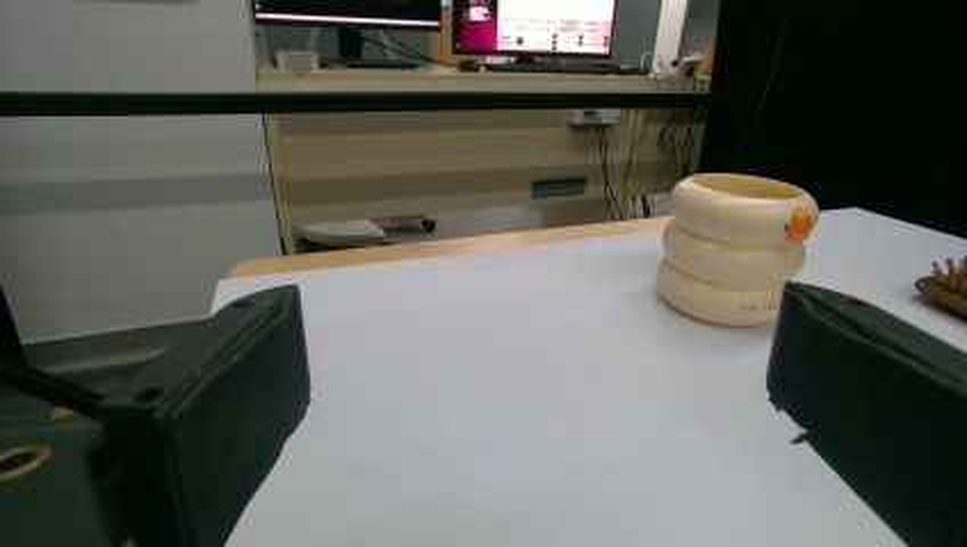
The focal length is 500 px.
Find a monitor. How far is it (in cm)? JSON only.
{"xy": [521, 28], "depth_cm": 175.7}
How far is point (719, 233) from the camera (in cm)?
34.8
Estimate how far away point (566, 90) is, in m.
1.520
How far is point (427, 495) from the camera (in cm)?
22.5
